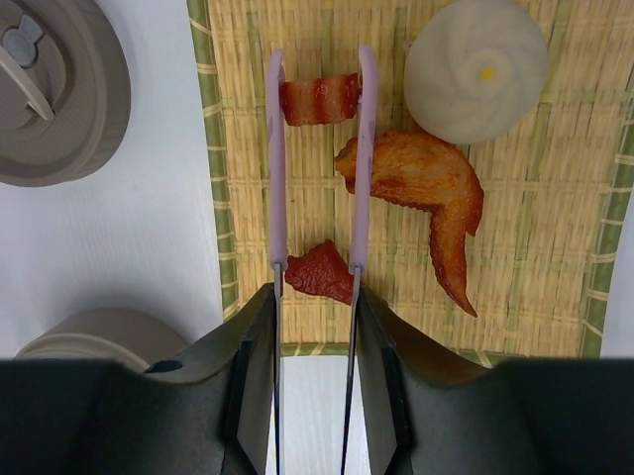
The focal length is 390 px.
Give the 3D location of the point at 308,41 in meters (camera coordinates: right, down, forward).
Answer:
(-0.006, -0.095, 0.182)

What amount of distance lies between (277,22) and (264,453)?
17.6 cm

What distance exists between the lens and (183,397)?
47 mm

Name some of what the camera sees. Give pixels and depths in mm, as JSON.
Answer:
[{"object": "lid", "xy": [60, 99], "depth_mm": 198}, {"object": "cream ball", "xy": [475, 69], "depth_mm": 152}, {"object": "yellow mat", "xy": [535, 247], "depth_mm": 204}]

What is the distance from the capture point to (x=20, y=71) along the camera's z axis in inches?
6.96

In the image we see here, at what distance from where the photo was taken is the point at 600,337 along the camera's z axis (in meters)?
0.201

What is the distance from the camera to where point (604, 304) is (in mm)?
200

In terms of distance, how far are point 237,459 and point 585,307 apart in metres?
0.202

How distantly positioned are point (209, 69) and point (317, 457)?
26.8 centimetres

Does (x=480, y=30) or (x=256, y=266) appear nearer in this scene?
(x=480, y=30)

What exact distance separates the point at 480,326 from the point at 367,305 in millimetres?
132

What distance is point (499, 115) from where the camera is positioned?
0.524ft

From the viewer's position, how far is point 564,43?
17.1 cm

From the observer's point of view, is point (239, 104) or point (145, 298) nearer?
point (239, 104)

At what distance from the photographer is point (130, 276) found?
249mm

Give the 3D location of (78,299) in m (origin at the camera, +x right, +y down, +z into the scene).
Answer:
(-0.164, 0.039, 0.261)

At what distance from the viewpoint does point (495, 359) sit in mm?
222

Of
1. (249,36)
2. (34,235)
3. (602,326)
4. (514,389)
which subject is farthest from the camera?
(34,235)
